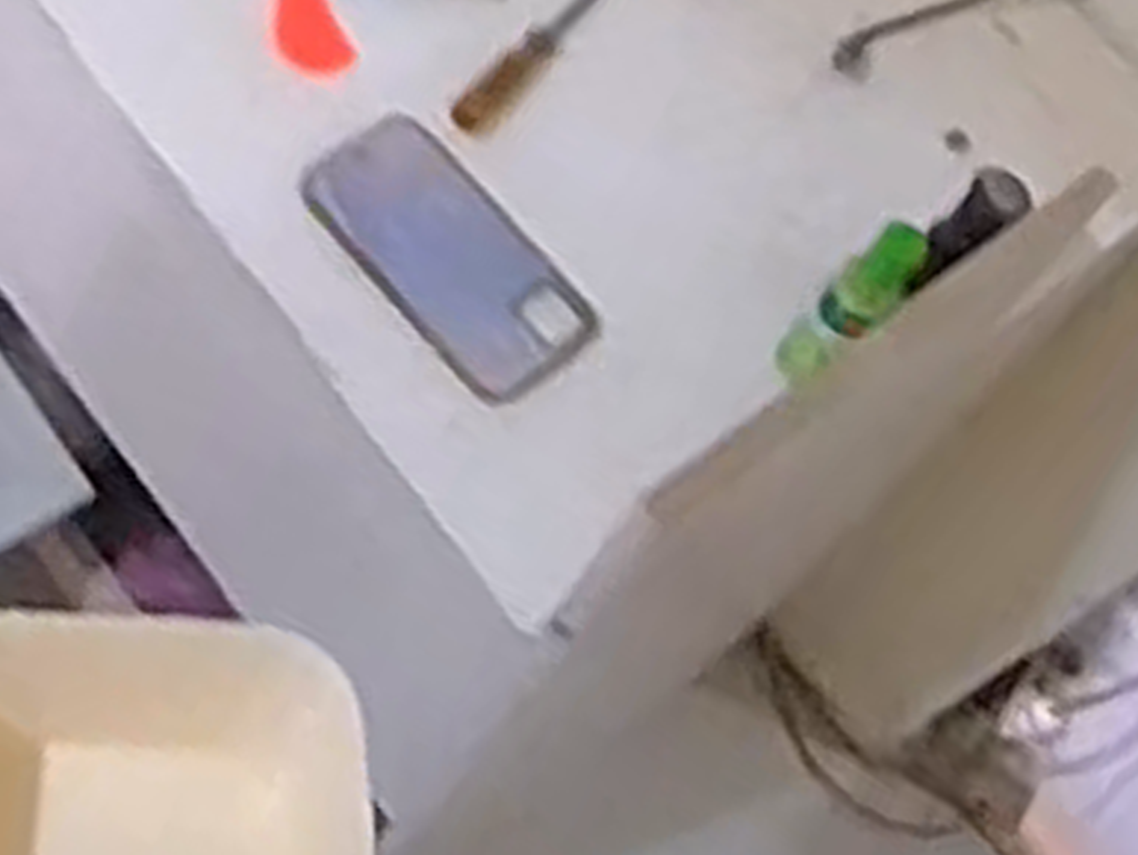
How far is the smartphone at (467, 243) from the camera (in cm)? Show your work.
Opposite edges: (341, 142), (554, 377)
Actual span across the view ≈ 15.3 cm
Span in the image = √((554 − 341)² + (377 − 142)²) = 317 px
Focal length ≈ 1980 px
Distance = focal length × actual span / span in the image = 1980 × 15.3 / 317 = 95.6 cm
